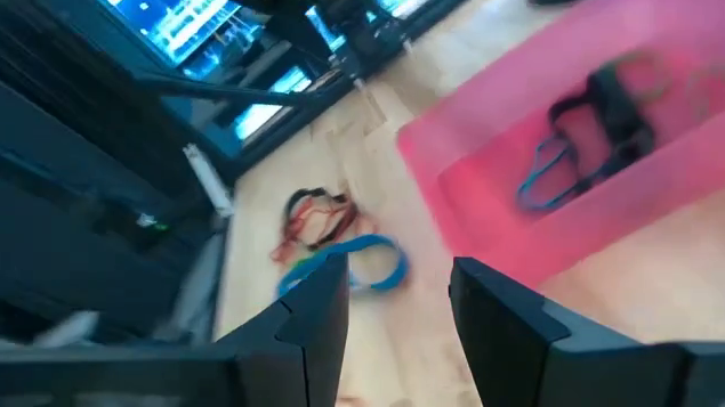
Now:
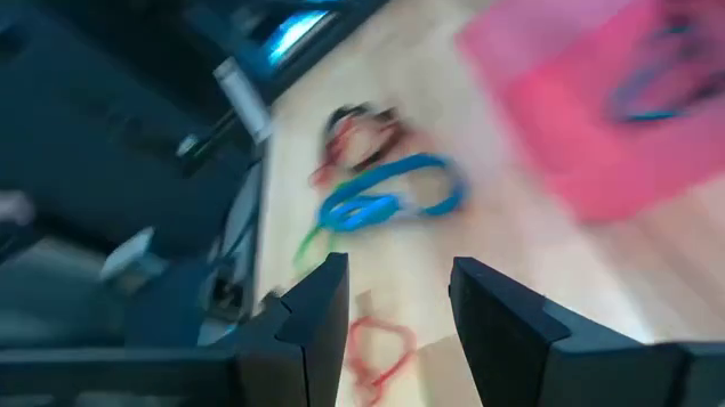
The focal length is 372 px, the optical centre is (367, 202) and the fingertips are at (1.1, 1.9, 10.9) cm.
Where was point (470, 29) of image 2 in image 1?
[411, 127]
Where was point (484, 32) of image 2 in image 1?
[422, 131]
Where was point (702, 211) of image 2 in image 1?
[586, 284]
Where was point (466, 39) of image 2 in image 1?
[407, 135]
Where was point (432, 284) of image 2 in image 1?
[380, 355]
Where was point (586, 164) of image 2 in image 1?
[501, 244]
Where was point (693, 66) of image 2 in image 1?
[577, 168]
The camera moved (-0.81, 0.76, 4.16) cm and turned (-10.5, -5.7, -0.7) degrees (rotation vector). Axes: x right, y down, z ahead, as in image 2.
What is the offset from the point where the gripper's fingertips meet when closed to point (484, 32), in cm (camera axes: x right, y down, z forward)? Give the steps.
In image 1: (422, 131)
Lens distortion: small, but the point shifts too little to triangulate reliably
Estimated depth: about 30.0 cm
Right of the camera: about 9.5 cm
Down from the camera: about -13.9 cm
Offset = (right, down, depth) - fingertips = (9.5, -13.9, 30.0) - (1.1, 1.9, 10.9) = (8.4, -15.8, 19.1) cm
Between the fingers? no
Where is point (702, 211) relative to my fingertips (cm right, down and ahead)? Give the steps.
In image 1: (586, 284)
Lens distortion: small
Without the rotation = (586, 284) rotated by (10.5, 5.7, 0.7) degrees = (632, 221)
Shift in x = 632 - 702 = -70 px
Pixels from centre = 632 - 367 = 265 px
Depth = (focal length * move right - pixels from centre * move ahead) / shift = (372 * (-0.81) - 265 * 4.16) / (-70) = (-301.32 - 1102.4) / (-70) = -1403.72 / (-70) = 20.1 cm
Right of the camera: about 18.3 cm
Down from the camera: about 0.5 cm
Offset = (right, down, depth) - fingertips = (18.3, 0.5, 20.1) - (1.1, 1.9, 10.9) = (17.2, -1.4, 9.2) cm
Between the fingers? no
